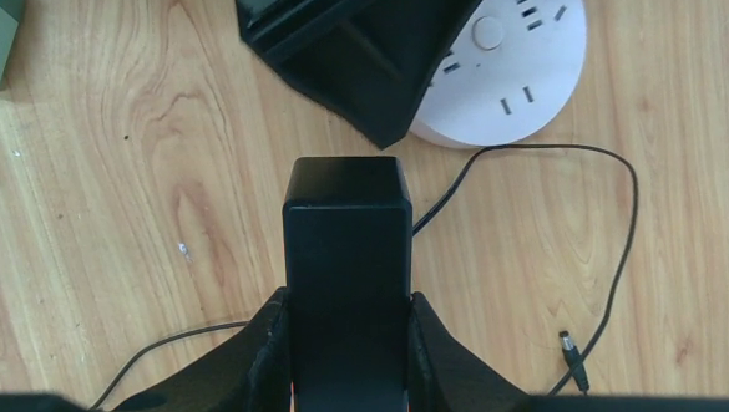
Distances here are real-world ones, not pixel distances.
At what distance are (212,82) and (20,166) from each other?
8.9 centimetres

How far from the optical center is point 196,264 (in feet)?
0.826

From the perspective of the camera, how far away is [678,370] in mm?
313

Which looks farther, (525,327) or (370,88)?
(525,327)

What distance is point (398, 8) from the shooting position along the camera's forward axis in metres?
0.152

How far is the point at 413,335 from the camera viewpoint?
12.1 centimetres

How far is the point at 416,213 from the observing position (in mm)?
272

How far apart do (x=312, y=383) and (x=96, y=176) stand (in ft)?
0.527

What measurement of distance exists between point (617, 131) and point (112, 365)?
0.931 ft

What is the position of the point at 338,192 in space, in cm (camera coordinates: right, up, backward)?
(-0.6, 0.3, -12.7)

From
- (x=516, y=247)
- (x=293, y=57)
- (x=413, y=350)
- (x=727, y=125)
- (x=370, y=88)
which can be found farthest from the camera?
(x=727, y=125)

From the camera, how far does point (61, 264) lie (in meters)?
0.240

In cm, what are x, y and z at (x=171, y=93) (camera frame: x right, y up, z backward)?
(-8.6, 5.0, -24.4)

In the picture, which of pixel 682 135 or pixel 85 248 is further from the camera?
pixel 682 135

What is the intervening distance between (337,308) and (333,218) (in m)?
0.023

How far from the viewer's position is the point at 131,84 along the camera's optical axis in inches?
9.47

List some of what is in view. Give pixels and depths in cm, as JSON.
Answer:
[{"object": "barrel connector", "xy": [572, 359], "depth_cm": 29.4}, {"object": "socket", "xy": [512, 74], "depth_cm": 24.6}, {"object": "black plug adapter", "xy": [347, 248], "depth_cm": 12.3}]

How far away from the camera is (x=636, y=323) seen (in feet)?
0.998
